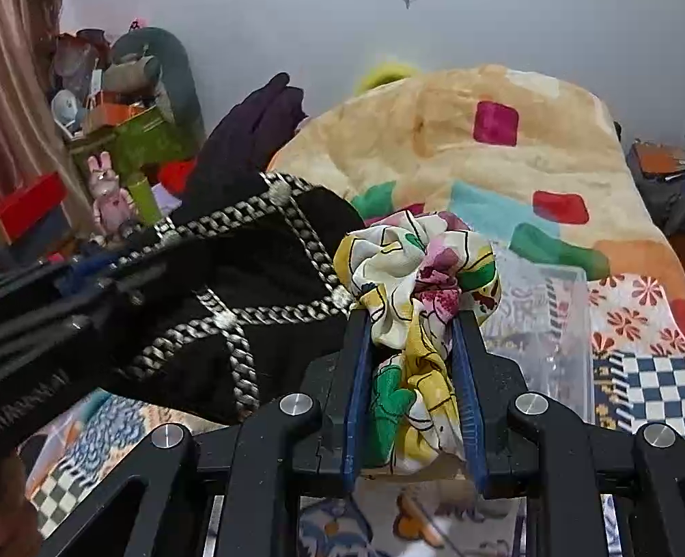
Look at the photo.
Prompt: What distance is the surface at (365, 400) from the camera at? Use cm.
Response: 9.4 cm.

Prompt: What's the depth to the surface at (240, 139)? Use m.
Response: 0.937 m.

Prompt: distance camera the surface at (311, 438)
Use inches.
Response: 3.1 in.

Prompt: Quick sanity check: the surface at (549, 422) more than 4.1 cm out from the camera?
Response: Yes.

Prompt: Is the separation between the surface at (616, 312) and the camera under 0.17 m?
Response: No.

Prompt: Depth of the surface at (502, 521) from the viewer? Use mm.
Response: 201 mm.

